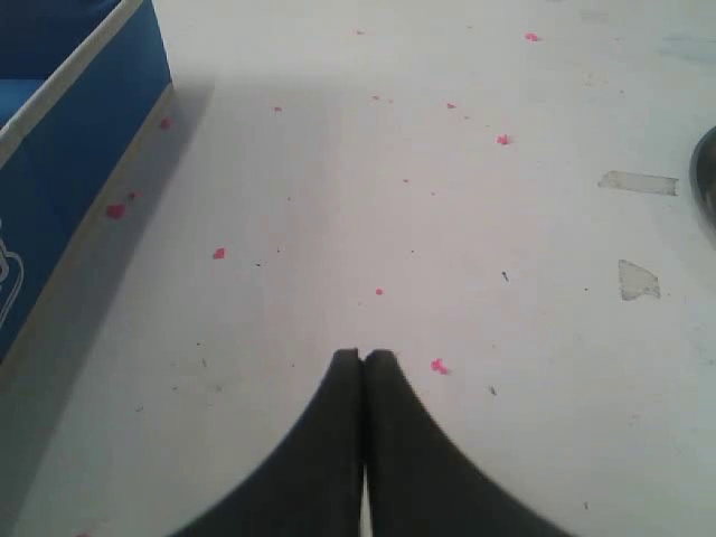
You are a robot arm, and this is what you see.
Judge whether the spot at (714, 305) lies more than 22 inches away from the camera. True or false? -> False
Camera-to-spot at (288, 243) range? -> About 12.9 inches.
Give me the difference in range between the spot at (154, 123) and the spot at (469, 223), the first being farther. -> Around 2.7 inches, I think.
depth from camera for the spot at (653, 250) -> Roughly 13.0 inches from the viewpoint.
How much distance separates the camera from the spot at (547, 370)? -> 10.6 inches, roughly.
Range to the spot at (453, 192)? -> Its depth is about 14.4 inches.
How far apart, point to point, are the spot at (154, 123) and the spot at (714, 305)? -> ~15.0 inches
